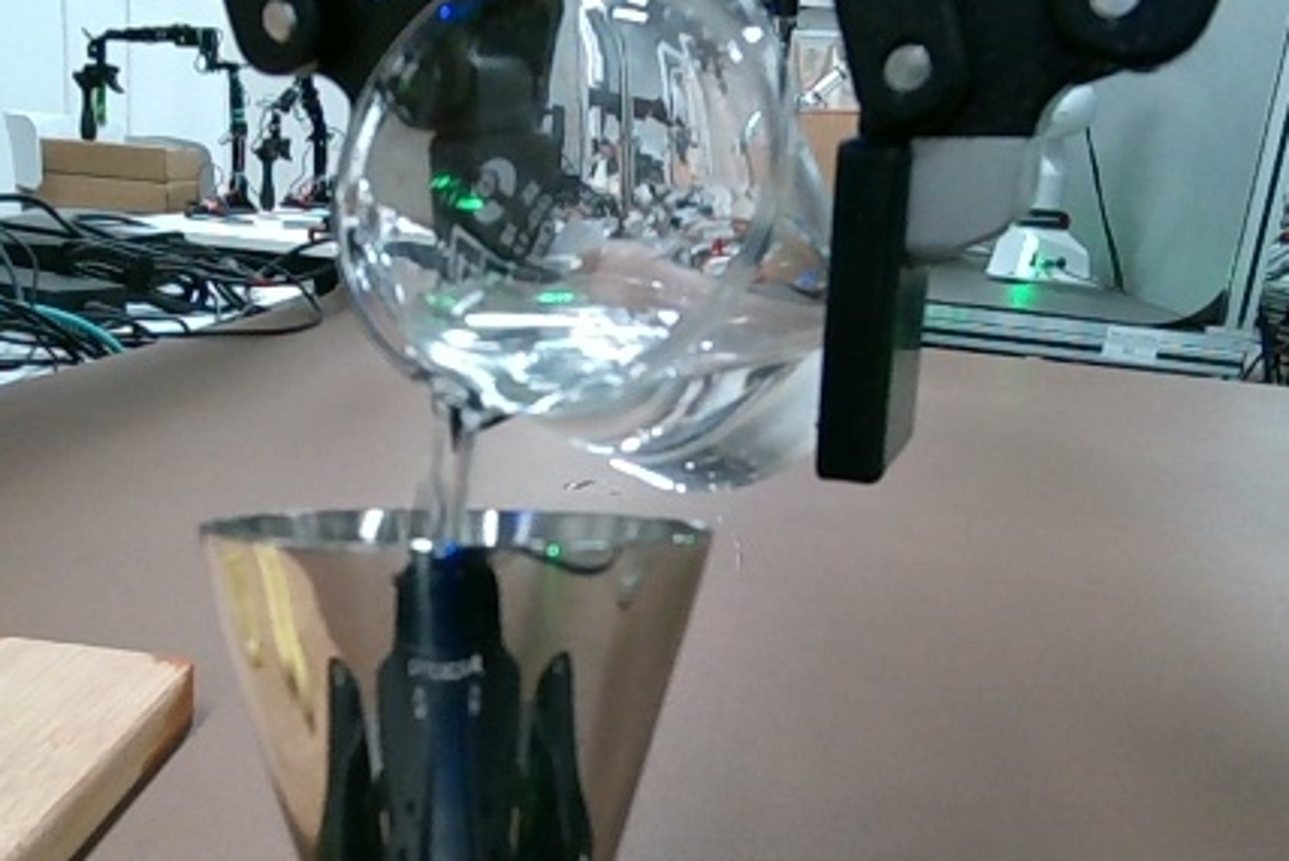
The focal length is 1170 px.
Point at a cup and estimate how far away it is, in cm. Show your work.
Pixel: (575, 212)
Edges: (337, 178), (827, 219)
Size in pixels = √((827 - 337)² + (219 - 178)²) = 492 px
Actual size ≈ 6.6 cm
Distance from the camera = focal length × actual size / size in pixels = 1170 × 6.6 / 492 = 15.7 cm
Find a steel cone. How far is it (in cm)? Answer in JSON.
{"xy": [457, 699], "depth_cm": 9.5}
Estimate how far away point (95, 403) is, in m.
0.688
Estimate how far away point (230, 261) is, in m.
1.238
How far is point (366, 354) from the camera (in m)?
0.917
